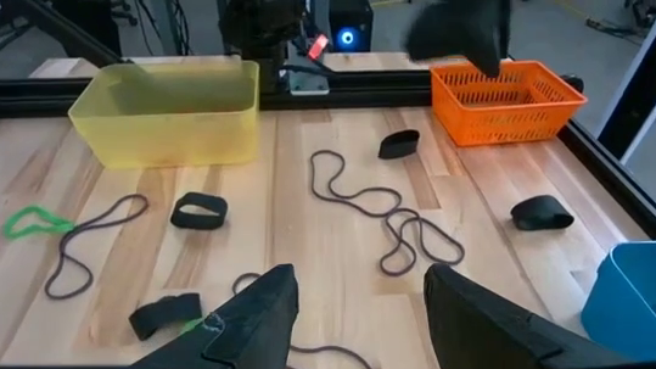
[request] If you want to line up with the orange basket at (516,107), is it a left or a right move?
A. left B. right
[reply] B
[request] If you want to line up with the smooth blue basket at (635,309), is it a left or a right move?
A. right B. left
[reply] A
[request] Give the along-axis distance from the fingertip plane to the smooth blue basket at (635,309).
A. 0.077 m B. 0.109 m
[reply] B
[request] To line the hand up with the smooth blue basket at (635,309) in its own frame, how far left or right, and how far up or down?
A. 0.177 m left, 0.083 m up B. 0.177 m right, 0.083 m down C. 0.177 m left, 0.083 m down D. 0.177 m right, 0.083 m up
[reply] B
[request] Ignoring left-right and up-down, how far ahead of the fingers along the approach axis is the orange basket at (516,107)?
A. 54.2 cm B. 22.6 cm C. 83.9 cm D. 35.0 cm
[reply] D
